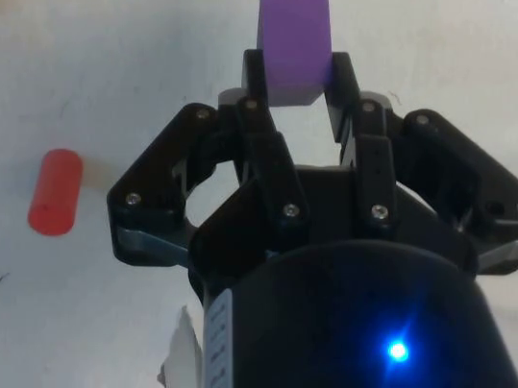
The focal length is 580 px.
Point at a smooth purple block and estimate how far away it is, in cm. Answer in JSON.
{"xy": [294, 42], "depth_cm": 21.0}
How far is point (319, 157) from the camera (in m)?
0.43
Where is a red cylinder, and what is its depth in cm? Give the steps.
Location: (51, 217)
Edge pixels: (35, 187), (76, 197)
Size in the image = sqrt((76 - 35)^2 + (197 - 187)^2) = 42 px
Actual size: about 2.7 cm
Depth = focal length * actual size / size in the image = 580 * 2.7 / 42 = 37.3 cm
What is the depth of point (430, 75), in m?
0.40
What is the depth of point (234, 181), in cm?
44.6
